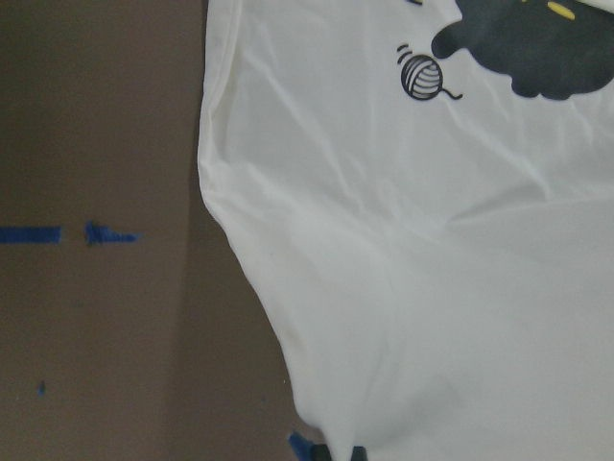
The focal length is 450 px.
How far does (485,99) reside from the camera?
319mm

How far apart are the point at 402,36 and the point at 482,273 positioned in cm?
17.8

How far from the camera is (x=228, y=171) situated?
0.295m

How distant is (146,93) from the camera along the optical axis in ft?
0.932

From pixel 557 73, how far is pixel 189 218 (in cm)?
28.3

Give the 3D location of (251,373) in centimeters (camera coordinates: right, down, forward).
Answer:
(-3.8, 9.6, 30.5)

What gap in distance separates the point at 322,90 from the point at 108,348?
8.68 inches

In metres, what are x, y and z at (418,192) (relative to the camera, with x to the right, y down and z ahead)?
(0.079, -0.029, 0.318)

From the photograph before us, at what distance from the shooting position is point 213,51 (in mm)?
289

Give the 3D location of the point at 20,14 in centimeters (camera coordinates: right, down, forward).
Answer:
(-17.5, -13.3, 27.0)

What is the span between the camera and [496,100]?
0.320 metres

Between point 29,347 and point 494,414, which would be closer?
point 29,347

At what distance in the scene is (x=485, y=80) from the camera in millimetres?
318

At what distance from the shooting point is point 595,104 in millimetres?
329

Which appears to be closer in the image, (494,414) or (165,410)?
(165,410)

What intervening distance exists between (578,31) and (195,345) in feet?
1.162

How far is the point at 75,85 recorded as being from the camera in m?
0.278

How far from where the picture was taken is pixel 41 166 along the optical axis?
27.7 centimetres

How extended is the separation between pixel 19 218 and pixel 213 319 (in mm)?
136

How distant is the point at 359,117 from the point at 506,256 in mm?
151
